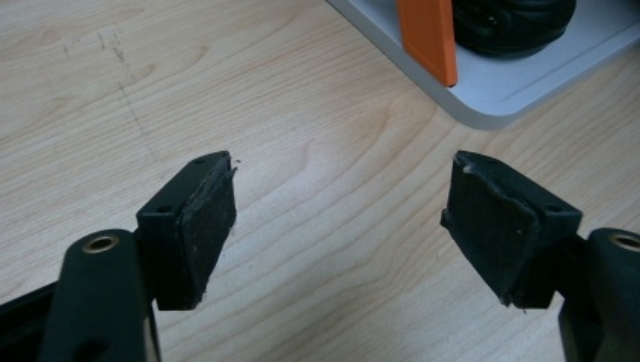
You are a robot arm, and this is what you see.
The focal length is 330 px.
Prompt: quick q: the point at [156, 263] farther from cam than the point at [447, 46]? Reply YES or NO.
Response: NO

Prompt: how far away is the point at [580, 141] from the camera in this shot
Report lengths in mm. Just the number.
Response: 178

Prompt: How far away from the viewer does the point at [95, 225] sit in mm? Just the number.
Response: 144

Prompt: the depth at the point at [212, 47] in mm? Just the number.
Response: 204

